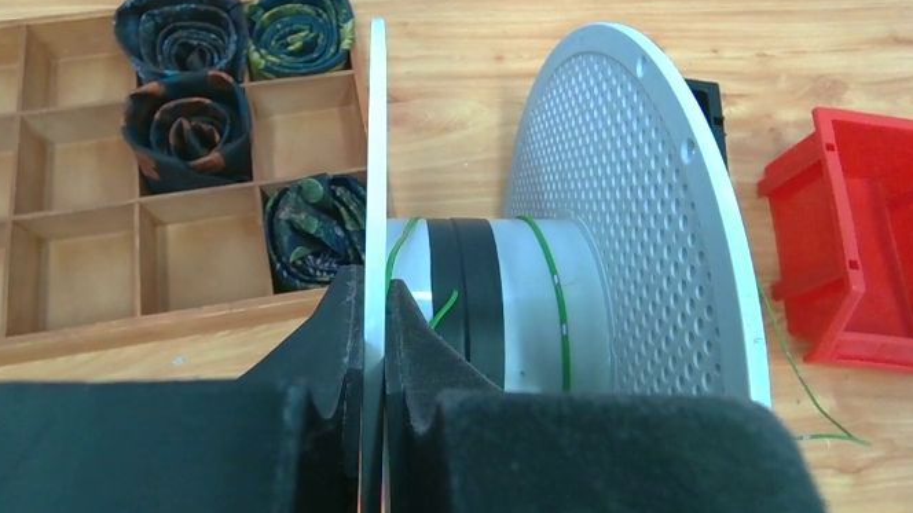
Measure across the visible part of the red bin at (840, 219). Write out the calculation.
Actual size: about 18.3 cm
Opposite edges: (854, 112), (854, 365)
Size in pixels = 365 - 112 = 253 px
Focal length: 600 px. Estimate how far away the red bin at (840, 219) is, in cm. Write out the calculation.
Depth = focal length * actual size / size in pixels = 600 * 18.3 / 253 = 43.4 cm
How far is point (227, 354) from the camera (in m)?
0.421
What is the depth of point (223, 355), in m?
0.420
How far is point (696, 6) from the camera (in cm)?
56.9
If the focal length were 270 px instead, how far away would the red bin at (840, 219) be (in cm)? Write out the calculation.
Depth = focal length * actual size / size in pixels = 270 * 18.3 / 253 = 19.5 cm
